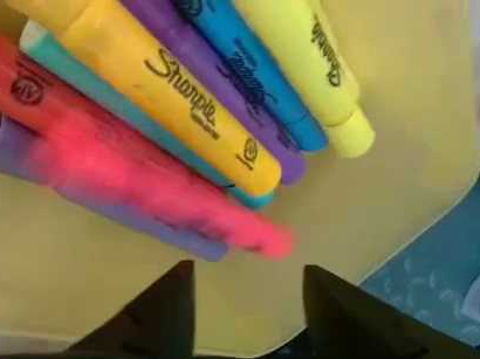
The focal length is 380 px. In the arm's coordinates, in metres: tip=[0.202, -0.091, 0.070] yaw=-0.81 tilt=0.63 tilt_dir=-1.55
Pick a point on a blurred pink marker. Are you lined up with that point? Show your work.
Blurred pink marker: at (158, 186)
Going straight down, the gripper lands at: (192, 197)
Error right in the image ≈ -0.012 m
Error up in the image ≈ 0.009 m
Image right, in the arm's axes = (cos(yaw), sin(yaw)) = (cos(-0.81), sin(-0.81)) = (0.689, -0.724)
Image up, in the arm's axes = (-sin(yaw), cos(yaw)) = (0.724, 0.689)
Move = error right × image right + error up × image up = -0.012 × (0.689, -0.724) + 0.009 × (0.724, 0.689) = (-0.002, 0.015) m
Target = tip + move = (0.202, -0.091) + (-0.002, 0.015) = (0.200, -0.076) m
Length of the move = √((-0.002)² + 0.015²) = 0.015 m
Lined up (within 0.02 m)? 0.015 < 0.02, so yes
